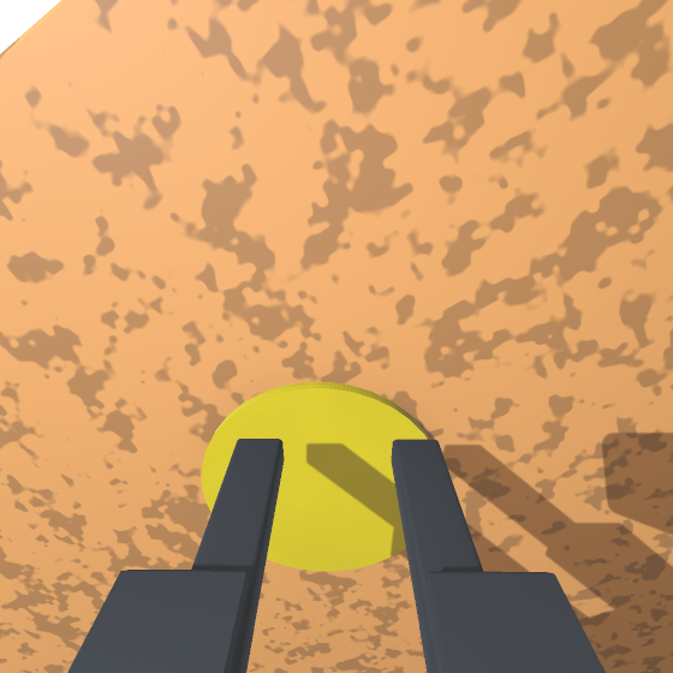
1. I want to know how far the coaster at (x=323, y=471) is from the spot at pixel (x=466, y=410). (Unit: m) Format: JSON
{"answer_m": 0.056}
2. What's the distance to the coaster at (x=323, y=471) from the camera position? (Unit: m) Format: JSON
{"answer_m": 0.141}
3. What's the depth to the spot at pixel (x=498, y=180)? (Unit: m) Format: JSON
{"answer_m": 0.104}
4. Given the spot at pixel (x=303, y=65) and the spot at pixel (x=439, y=343), return the one farther from the camera. Format: JSON
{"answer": "spot at pixel (x=439, y=343)"}
5. Tell me how far into the scene the spot at pixel (x=466, y=410) sits, measured from the camera. (Unit: m) Format: JSON
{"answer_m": 0.134}
6. Distance from camera to the spot at pixel (x=61, y=329): does it exceed 0.2 meters? Format: JSON
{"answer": false}
7. Work out how far the spot at pixel (x=118, y=323) is from the camera's viewpoint. (Unit: m) Format: JSON
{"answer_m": 0.124}
